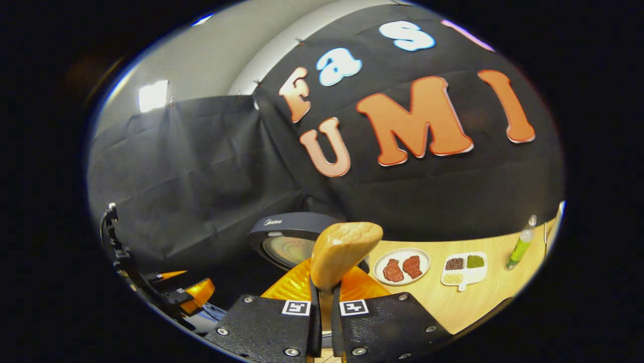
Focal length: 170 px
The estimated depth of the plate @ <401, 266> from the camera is 45 cm.
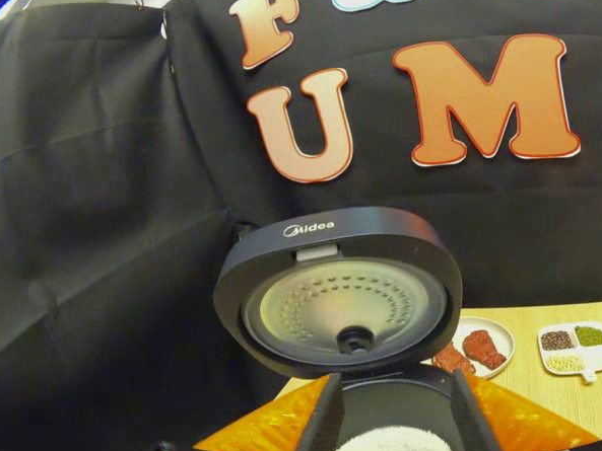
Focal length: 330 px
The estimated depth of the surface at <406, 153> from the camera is 66 cm.
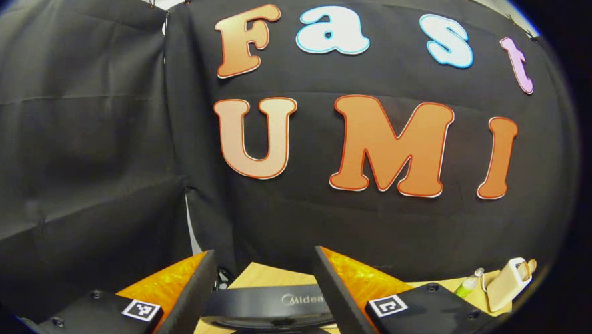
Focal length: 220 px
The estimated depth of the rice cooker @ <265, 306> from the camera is 15 cm.
